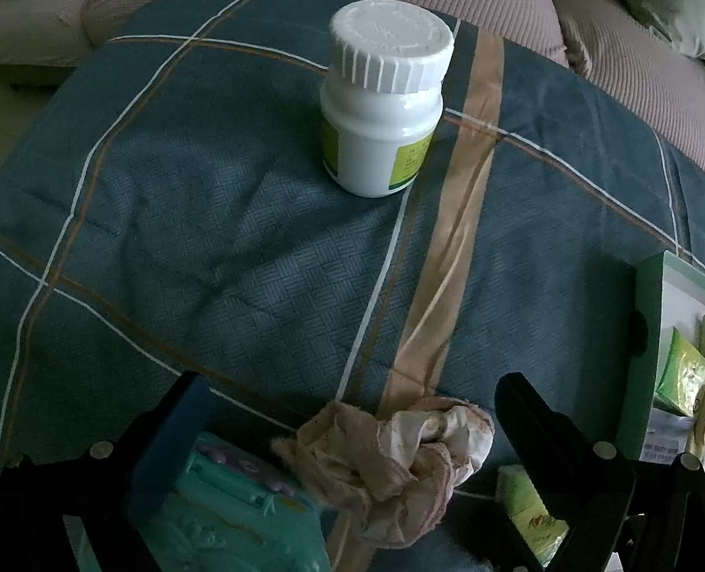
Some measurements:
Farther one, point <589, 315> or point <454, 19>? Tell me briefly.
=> Seen from the camera, of point <589, 315> and point <454, 19> the further one is point <454, 19>.
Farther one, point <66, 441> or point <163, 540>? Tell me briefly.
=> Seen from the camera, of point <66, 441> and point <163, 540> the further one is point <66, 441>.
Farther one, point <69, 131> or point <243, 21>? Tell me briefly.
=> Seen from the camera, of point <69, 131> and point <243, 21> the further one is point <243, 21>.
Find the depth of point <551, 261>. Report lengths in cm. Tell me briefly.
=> Looking through the camera, point <551, 261> is about 18.5cm away.
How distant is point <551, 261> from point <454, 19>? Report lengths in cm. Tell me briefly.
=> A string stretched from point <454, 19> to point <551, 261> would measure 24.1cm.
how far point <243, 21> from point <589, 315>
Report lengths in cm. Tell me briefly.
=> Taking depth into account, point <243, 21> and point <589, 315> are 33.4cm apart.
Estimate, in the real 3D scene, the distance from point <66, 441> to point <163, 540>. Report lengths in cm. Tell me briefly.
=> The Euclidean distance from point <66, 441> to point <163, 540> measures 12.7cm.
